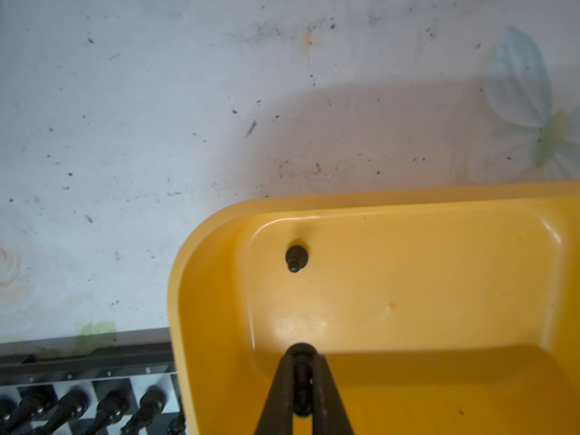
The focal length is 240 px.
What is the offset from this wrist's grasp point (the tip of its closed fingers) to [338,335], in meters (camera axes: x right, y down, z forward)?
(0.032, 0.028, 0.084)

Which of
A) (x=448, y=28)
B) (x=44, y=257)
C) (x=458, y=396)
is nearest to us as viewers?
(x=448, y=28)

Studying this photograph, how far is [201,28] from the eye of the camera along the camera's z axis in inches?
6.21

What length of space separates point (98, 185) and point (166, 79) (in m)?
0.084

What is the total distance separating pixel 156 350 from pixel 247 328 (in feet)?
0.230

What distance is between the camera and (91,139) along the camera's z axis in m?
0.176

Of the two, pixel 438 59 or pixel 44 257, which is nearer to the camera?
pixel 438 59

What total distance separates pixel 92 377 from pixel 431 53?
314 millimetres

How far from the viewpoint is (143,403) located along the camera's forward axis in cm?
17.9

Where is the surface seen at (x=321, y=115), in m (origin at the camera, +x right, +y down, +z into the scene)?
(0.020, -0.060, 0.157)

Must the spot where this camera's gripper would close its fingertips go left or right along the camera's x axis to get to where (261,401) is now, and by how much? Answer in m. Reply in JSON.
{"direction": "left", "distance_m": 0.024}

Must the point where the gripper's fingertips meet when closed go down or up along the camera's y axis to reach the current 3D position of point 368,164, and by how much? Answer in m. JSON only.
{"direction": "up", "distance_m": 0.087}

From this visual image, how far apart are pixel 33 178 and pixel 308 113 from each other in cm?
19.8

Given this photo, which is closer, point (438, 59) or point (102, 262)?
point (438, 59)

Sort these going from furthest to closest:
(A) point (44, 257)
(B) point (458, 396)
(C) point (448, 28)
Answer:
(A) point (44, 257) > (B) point (458, 396) > (C) point (448, 28)

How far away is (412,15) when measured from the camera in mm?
144

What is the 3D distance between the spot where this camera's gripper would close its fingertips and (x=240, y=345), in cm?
9.8

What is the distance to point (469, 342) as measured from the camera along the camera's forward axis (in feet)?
0.547

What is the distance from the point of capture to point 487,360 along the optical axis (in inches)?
6.58

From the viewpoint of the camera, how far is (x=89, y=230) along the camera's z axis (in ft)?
0.612

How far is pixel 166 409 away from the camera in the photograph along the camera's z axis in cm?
18.5

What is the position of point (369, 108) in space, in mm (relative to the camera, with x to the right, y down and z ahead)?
(51, -63, 154)

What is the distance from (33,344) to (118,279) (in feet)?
0.328

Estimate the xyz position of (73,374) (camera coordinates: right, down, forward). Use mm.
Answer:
(-165, 112, 189)

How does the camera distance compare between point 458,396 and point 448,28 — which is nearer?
point 448,28

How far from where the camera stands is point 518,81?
143mm

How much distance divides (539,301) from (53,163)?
1.149ft
